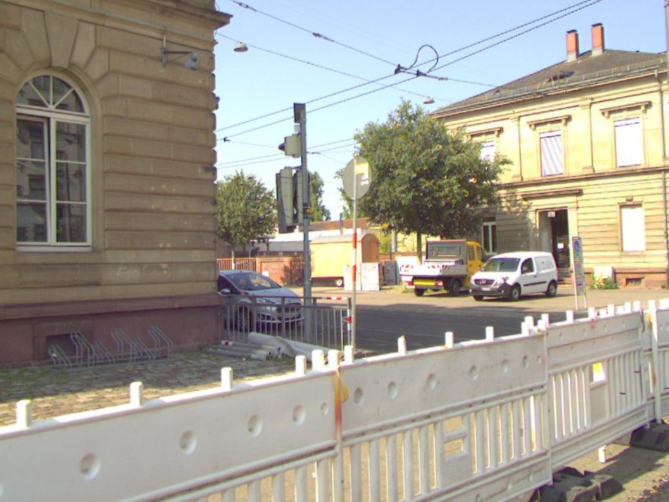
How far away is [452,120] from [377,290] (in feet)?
38.3

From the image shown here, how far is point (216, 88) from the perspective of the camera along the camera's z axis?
1248 cm

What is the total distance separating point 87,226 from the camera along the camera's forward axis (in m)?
10.8

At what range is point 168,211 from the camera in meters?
11.6

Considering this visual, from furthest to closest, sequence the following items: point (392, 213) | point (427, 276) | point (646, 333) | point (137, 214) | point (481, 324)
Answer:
point (392, 213), point (427, 276), point (481, 324), point (137, 214), point (646, 333)

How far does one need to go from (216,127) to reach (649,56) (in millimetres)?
29353

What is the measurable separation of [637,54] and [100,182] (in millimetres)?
32708

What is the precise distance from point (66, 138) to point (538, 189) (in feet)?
91.2

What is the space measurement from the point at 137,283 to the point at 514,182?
30083 millimetres

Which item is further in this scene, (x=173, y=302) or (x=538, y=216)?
(x=538, y=216)

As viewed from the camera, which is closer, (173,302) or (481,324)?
(173,302)

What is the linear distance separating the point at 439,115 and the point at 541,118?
600 centimetres

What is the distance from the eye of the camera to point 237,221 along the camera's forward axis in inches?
1562

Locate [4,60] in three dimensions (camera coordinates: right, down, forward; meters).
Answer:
(-4.80, -2.67, 9.44)

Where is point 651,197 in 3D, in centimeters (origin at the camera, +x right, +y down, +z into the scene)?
(1432, -242, 3412)

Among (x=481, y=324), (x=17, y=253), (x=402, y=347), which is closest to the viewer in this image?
(x=17, y=253)

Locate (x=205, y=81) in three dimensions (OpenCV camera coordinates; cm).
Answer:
(-235, -297, 1224)

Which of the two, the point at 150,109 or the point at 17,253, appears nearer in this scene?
the point at 17,253

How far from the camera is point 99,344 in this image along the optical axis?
33.1 feet

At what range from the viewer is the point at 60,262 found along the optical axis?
10.1 m

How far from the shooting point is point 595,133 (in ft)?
117

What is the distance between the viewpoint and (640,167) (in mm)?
34128

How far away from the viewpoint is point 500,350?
40.2 ft
